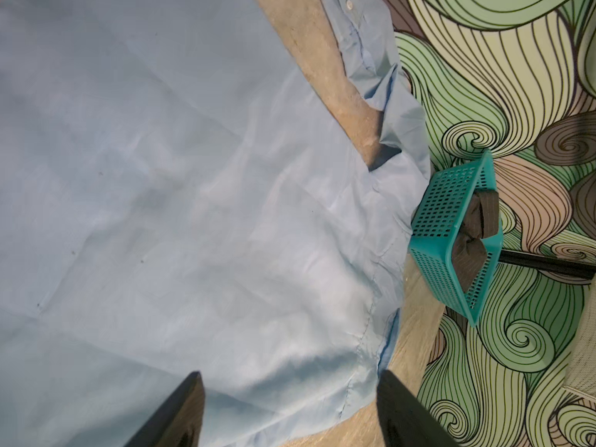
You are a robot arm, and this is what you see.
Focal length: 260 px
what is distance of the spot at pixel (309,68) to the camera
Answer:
34.5 cm from the camera.
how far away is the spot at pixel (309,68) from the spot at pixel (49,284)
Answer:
34.7 cm or so.
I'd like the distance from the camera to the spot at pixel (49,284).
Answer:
The spot at pixel (49,284) sits about 19.4 cm away.
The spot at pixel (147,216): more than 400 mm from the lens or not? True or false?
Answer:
False.
